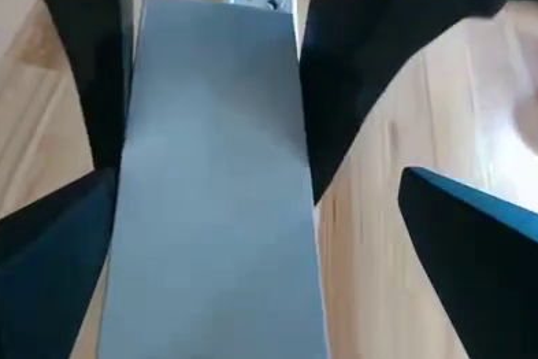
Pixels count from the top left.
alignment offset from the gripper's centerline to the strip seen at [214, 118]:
Left: 1.6 cm; up: 1.6 cm
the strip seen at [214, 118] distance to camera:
11.1 cm
